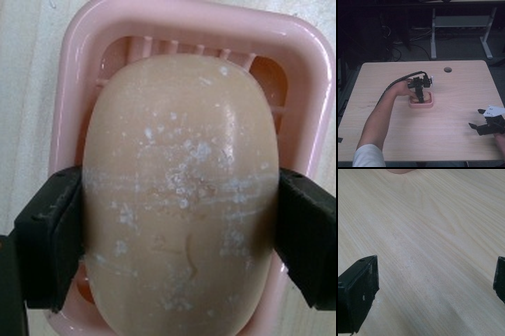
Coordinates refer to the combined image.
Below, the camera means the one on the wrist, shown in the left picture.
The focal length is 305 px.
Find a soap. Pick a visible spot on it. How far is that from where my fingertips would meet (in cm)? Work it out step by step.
Where the fingertips would meet: at (174, 188), depth ~ 11.4 cm
Soap: at (181, 189), depth ~ 7.3 cm
Ahead = object depth - fingertip depth = 7.3 - 11.4 = -4.1 cm
Right of the fingertips ~ -0.2 cm
Down from the fingertips ~ -0.2 cm
Total distance = sqrt(ahead**2 + right**2 + down**2) = sqrt((-4.1)**2 + (-0.2)**2 + (-0.2)**2) = 4.1 cm
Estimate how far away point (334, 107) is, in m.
0.124
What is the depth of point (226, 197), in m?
0.073
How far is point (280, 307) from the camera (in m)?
0.144
